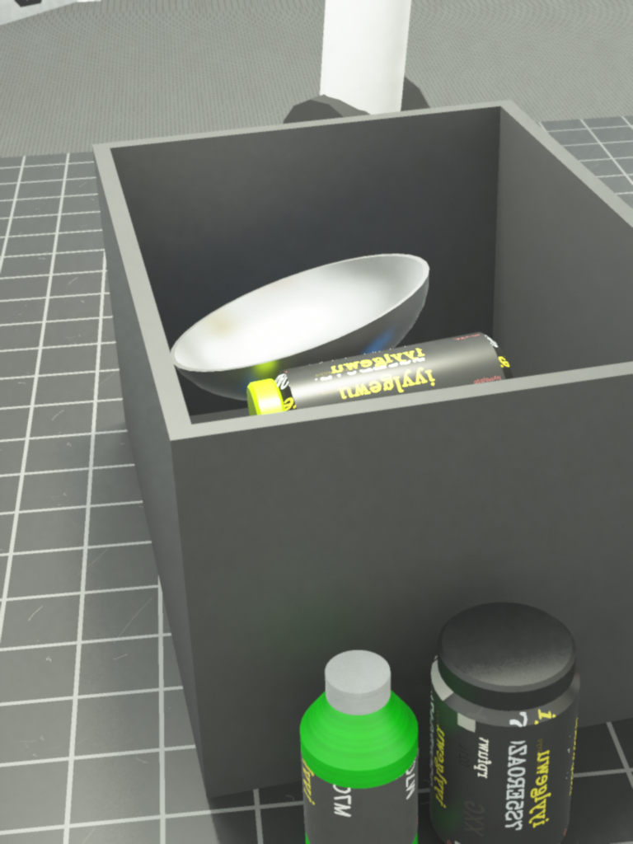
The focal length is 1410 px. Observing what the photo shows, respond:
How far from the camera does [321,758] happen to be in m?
0.648

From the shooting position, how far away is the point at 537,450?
0.672m

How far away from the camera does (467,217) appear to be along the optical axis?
103.9cm

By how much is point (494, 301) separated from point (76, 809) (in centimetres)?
52.4

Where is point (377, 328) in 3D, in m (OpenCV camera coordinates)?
(0.034, -0.052, 0.790)

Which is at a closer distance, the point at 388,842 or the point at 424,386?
the point at 388,842

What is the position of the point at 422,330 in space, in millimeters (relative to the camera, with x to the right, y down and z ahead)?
(81, -70, 1079)

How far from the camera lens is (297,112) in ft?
4.107

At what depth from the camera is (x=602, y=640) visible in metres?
0.744

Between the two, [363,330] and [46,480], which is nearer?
[363,330]

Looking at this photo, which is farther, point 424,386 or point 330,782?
point 424,386

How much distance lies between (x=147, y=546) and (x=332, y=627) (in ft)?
0.863

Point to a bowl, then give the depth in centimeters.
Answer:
(304,322), 92.3 centimeters

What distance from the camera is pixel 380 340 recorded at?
798mm

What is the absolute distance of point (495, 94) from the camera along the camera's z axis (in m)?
4.012

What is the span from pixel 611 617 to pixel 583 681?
0.043m

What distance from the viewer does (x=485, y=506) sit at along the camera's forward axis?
0.682 meters

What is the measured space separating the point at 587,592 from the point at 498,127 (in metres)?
0.413
